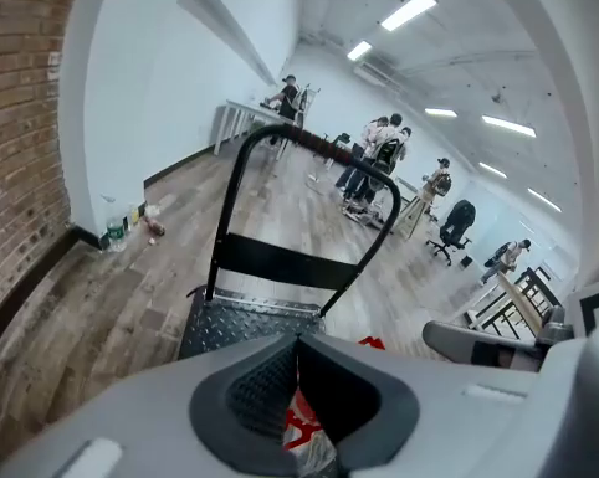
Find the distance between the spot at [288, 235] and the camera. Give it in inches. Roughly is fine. 62 inches
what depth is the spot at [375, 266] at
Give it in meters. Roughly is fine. 1.80 meters
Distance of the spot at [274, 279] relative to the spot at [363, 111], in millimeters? 5779 millimeters
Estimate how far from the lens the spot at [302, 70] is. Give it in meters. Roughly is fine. 4.08 meters
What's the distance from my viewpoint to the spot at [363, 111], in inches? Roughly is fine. 180 inches
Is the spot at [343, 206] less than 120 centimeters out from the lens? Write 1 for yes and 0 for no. 0
